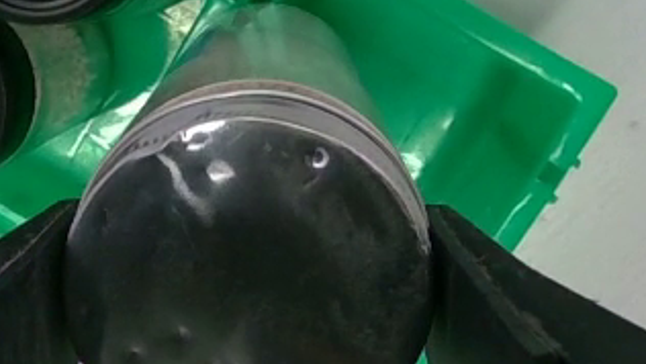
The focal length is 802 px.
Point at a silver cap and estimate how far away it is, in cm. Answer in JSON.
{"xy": [248, 289], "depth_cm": 12.0}
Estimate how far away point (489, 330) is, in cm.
9.5
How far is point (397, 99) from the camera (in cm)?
33.6
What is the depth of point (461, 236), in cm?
12.2
